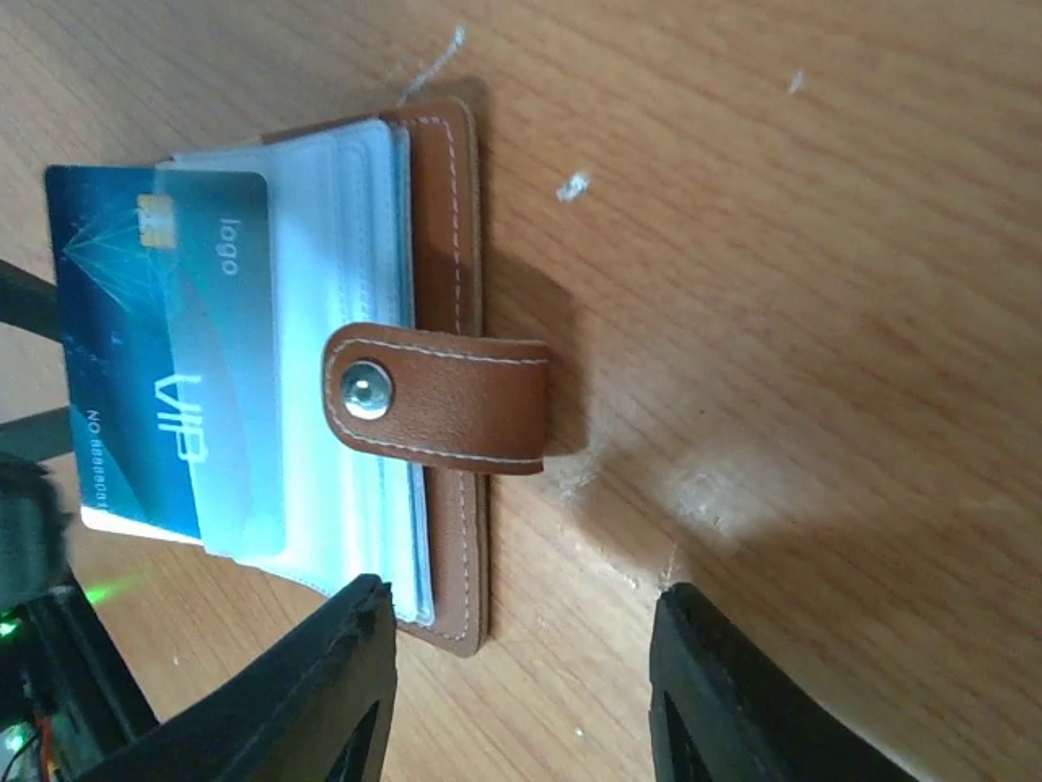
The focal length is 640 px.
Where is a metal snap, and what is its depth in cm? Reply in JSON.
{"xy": [367, 386], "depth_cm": 10.5}
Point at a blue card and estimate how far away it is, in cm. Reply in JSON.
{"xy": [160, 251], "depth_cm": 13.4}
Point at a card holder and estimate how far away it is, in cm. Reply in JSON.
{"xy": [464, 416], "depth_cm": 10.1}
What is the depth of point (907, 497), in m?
0.079
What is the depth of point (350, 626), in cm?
7.6
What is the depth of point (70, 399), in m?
0.141
